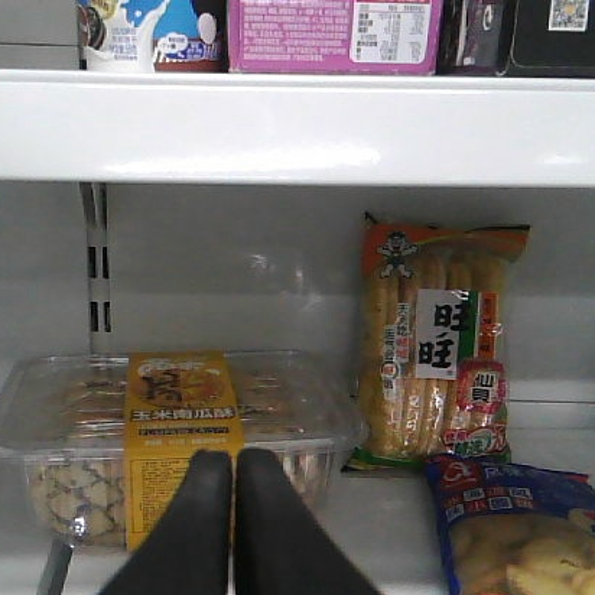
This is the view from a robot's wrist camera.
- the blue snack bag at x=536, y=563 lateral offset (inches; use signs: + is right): +7.0
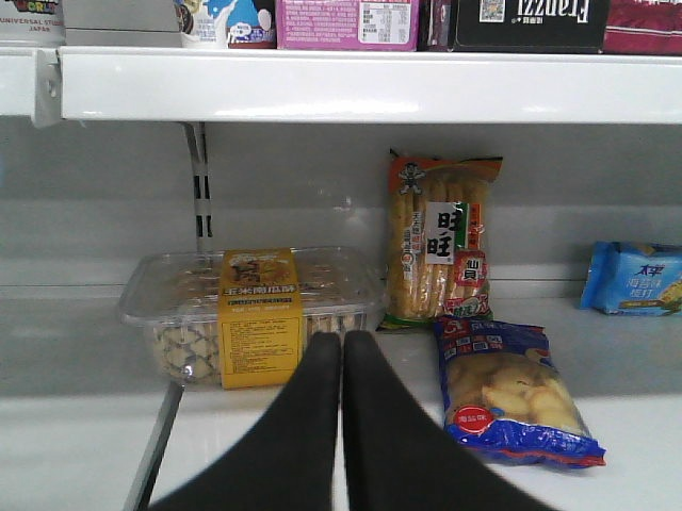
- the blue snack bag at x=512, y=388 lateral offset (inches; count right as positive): +5.8
